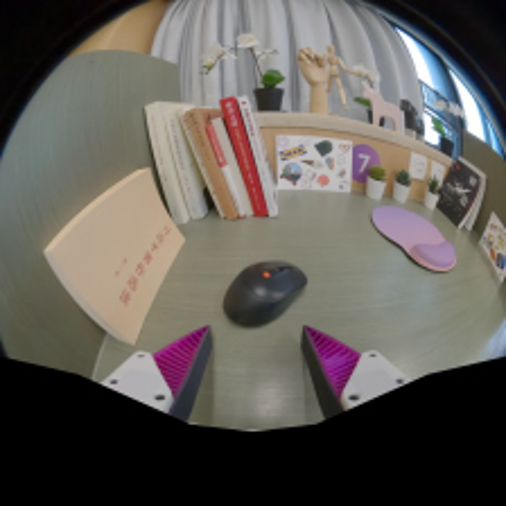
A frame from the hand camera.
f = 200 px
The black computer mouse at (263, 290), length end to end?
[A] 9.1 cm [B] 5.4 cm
[A] 9.1 cm
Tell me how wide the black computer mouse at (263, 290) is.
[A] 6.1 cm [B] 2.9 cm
[A] 6.1 cm
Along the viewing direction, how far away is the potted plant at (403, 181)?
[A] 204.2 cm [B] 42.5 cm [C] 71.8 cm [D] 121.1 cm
[B] 42.5 cm
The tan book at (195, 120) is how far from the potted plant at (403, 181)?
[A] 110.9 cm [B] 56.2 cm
[B] 56.2 cm
